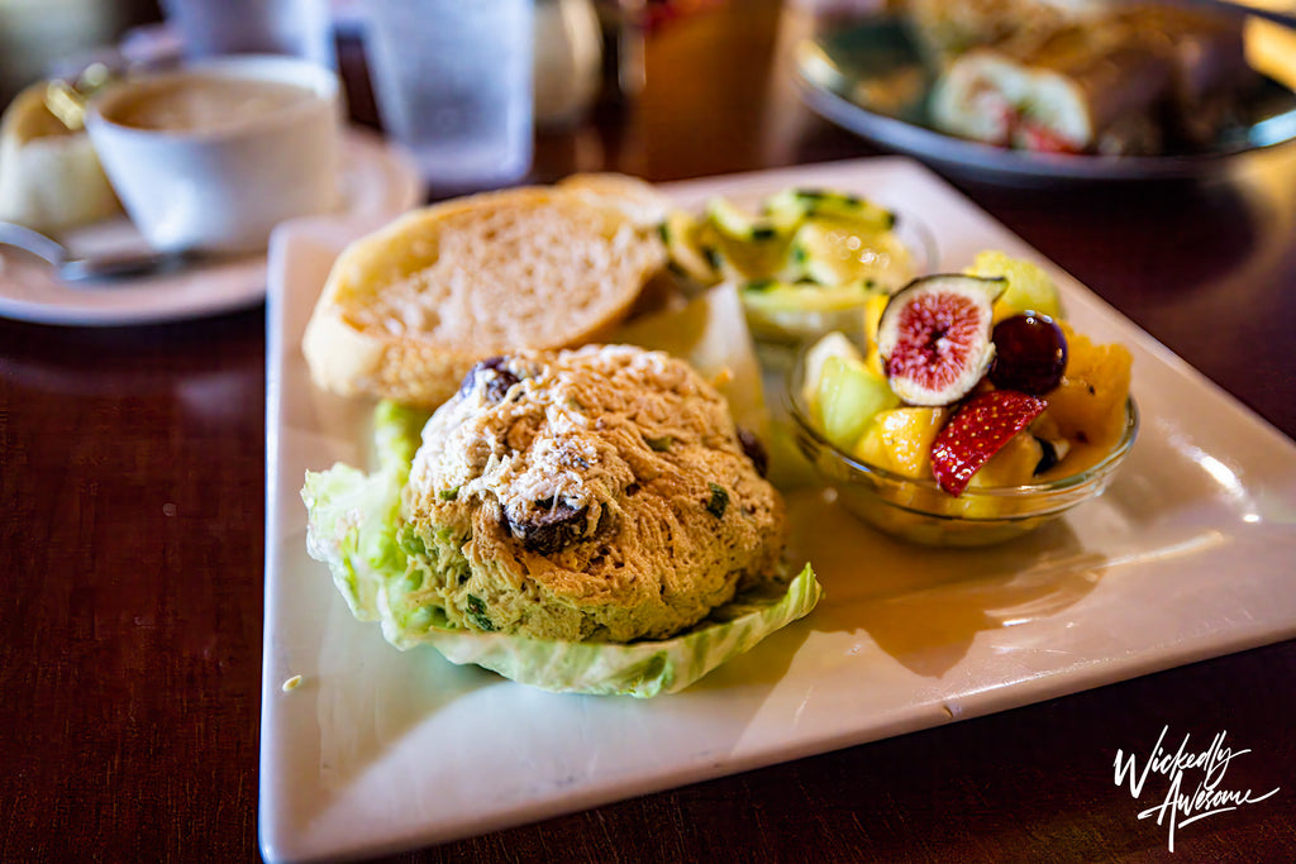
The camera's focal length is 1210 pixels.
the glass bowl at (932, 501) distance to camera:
12.4in
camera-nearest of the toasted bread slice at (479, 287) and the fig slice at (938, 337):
the fig slice
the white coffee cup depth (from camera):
16.5in
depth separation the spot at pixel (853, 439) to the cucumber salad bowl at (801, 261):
2.9in
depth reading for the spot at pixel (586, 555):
11.2in
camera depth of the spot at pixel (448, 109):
20.9in
